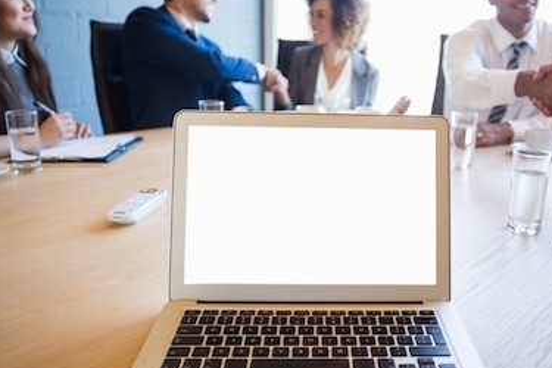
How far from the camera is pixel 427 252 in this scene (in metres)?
0.60

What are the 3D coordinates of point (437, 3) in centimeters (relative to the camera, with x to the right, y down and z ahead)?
(112, -125, 330)

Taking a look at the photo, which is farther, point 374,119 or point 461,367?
point 374,119

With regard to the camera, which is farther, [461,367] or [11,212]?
[11,212]

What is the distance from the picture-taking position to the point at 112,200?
1.08 metres

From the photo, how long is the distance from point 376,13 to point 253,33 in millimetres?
939

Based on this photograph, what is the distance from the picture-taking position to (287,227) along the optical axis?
622 millimetres

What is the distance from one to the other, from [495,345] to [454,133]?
81 centimetres

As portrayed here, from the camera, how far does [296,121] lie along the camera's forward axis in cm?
64

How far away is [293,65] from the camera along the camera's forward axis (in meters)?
2.85

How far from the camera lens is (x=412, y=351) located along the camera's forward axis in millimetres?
508

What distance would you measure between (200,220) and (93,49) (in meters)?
1.74

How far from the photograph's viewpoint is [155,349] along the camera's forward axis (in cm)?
53

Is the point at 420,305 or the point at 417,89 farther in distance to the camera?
the point at 417,89

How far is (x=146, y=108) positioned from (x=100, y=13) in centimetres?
78

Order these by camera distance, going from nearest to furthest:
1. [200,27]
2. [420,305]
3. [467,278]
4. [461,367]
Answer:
[461,367]
[420,305]
[467,278]
[200,27]

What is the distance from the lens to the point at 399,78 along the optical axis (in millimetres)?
3739

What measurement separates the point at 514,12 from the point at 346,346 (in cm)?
214

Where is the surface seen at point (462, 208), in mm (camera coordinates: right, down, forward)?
(395, 51, 1004)

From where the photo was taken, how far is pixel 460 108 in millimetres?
1987

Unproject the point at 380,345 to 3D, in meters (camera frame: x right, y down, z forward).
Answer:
(0.11, 0.17, 0.52)

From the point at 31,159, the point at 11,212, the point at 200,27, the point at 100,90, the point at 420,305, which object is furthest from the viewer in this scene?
the point at 200,27
